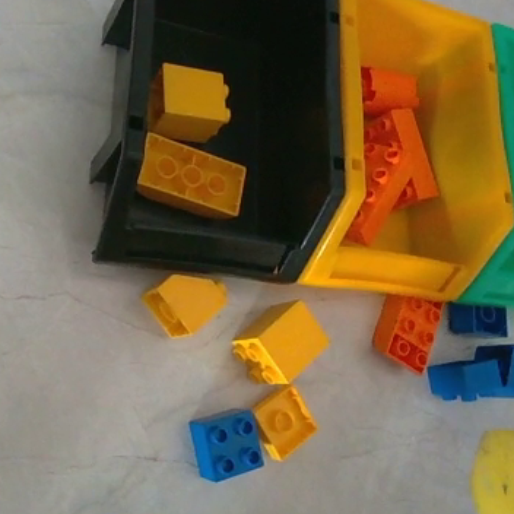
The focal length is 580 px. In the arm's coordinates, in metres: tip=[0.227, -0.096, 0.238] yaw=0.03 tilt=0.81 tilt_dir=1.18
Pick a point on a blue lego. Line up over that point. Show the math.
Blue lego: pixel (225, 437)
Spot straight below the gripper: (10, 421)
Offset right in the picture ≈ 0.110 m
Offset up in the picture ≈ -0.009 m
Picture right, in the arm's axes = (cos(yaw), sin(yaw)) = (cos(0.03), sin(0.03)) = (1.000, 0.030)
Picture up, in the arm's axes = (-sin(yaw), cos(yaw)) = (-0.030, 1.000)
Move = offset right × picture right + offset up × picture up = 0.110 × (1.000, 0.030) + (-0.009) × (-0.030, 1.000) = (0.110, -0.006) m
Target = tip + move = (0.227, -0.096) + (0.110, -0.006) = (0.337, -0.102) m
Distance to move = √(0.110² + (-0.006)²) = 0.110 m
Lined up to begin with (within 0.02 m)? 0.110 ≥ 0.02, so no
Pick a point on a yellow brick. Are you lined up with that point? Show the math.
Yellow brick: pixel (284, 339)
Spot straight below the gripper: (10, 421)
Offset right in the picture ≈ 0.141 m
Offset up in the picture ≈ 0.043 m
Picture right, in the arm's axes = (cos(yaw), sin(yaw)) = (cos(0.03), sin(0.03)) = (1.000, 0.030)
Picture up, in the arm's axes = (-sin(yaw), cos(yaw)) = (-0.030, 1.000)
Move = offset right × picture right + offset up × picture up = 0.141 × (1.000, 0.030) + 0.043 × (-0.030, 1.000) = (0.140, 0.047) m
Target = tip + move = (0.227, -0.096) + (0.140, 0.047) = (0.367, -0.049) m
Distance to move = √(0.140² + 0.047²) = 0.148 m
Lined up (within 0.02 m)? 0.148 ≥ 0.02, so no
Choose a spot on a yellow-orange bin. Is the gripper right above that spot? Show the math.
Yellow-orange bin: pixel (432, 244)
Spot straight below the gripper: (10, 421)
Offset right in the picture ≈ 0.263 m
Offset up in the picture ≈ 0.110 m
Picture right, in the arm's axes = (cos(yaw), sin(yaw)) = (cos(0.03), sin(0.03)) = (1.000, 0.030)
Picture up, in the arm's axes = (-sin(yaw), cos(yaw)) = (-0.030, 1.000)
Move = offset right × picture right + offset up × picture up = 0.263 × (1.000, 0.030) + 0.110 × (-0.030, 1.000) = (0.260, 0.118) m
Target = tip + move = (0.227, -0.096) + (0.260, 0.118) = (0.487, 0.022) m
Distance to move = √(0.260² + 0.118²) = 0.286 m
Lined up (within 0.02 m)? 0.286 ≥ 0.02, so no
